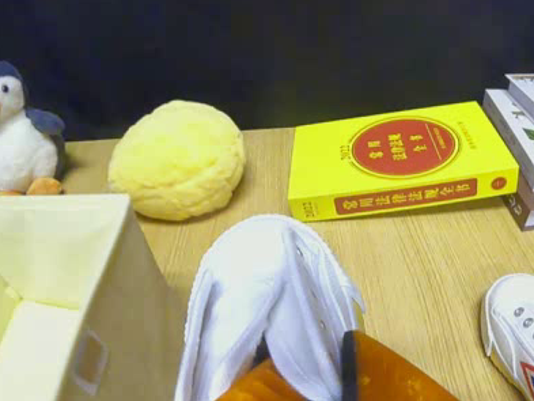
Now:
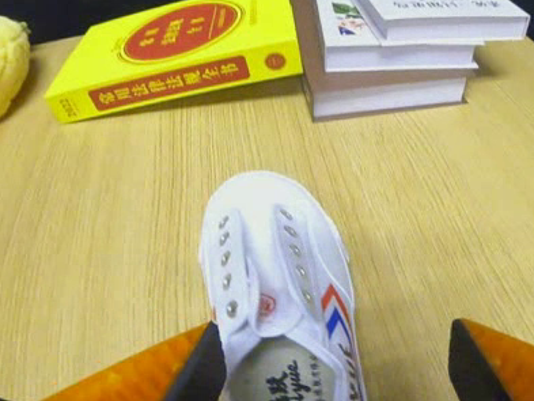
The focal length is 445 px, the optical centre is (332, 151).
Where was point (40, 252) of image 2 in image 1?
hidden
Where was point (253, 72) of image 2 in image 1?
[480, 191]
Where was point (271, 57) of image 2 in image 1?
[496, 180]
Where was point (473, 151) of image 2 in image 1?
out of view
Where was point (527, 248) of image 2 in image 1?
out of view
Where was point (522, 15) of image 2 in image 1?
out of view
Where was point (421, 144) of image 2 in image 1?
out of view
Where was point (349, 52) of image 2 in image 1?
out of view
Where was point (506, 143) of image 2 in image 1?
out of view
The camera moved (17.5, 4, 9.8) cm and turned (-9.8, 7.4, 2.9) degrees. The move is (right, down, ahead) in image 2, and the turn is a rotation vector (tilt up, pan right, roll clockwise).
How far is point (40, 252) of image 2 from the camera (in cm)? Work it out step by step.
Same point in image 1: hidden, so can't triangulate
Depth by eye ≈ 27.4 cm
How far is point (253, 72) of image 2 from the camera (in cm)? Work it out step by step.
Same point in image 1: (480, 191)
Lens distortion: too large to triangulate
Depth by eye ≈ 40.1 cm
